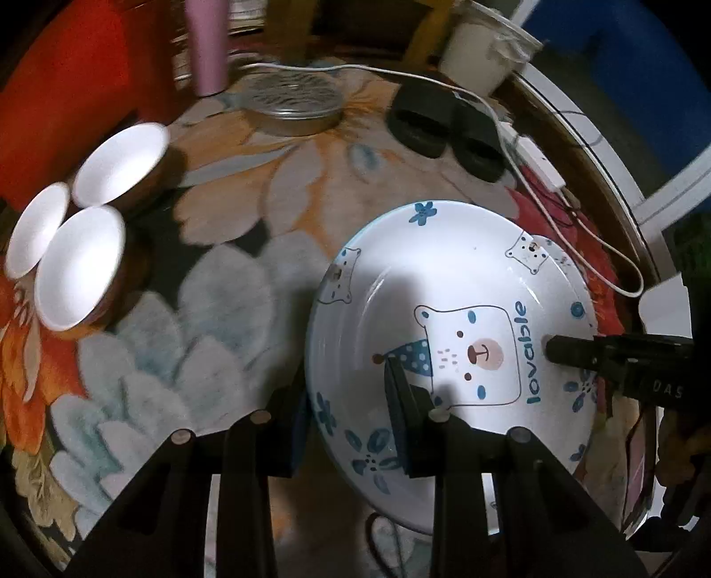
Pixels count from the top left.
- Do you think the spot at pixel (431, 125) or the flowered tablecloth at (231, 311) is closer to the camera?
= flowered tablecloth at (231, 311)
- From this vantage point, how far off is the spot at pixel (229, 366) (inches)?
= 7.4
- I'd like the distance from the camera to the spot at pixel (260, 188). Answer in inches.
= 9.8
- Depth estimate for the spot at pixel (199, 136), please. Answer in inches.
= 10.0
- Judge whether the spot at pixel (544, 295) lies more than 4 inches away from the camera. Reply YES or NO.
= YES
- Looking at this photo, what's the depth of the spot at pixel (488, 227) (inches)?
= 6.1
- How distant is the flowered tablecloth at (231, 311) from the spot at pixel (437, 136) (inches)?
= 13.9
